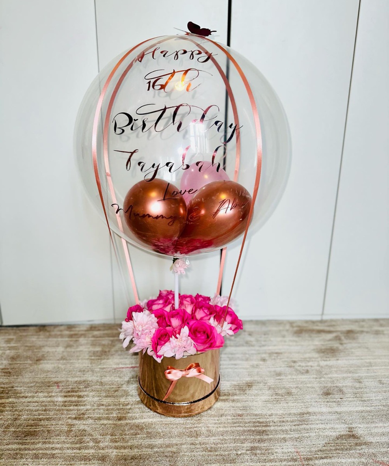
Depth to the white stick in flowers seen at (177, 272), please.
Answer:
1.24 m
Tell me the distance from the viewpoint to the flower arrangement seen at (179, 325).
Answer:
1.25 m
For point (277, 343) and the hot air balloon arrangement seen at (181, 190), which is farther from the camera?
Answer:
point (277, 343)
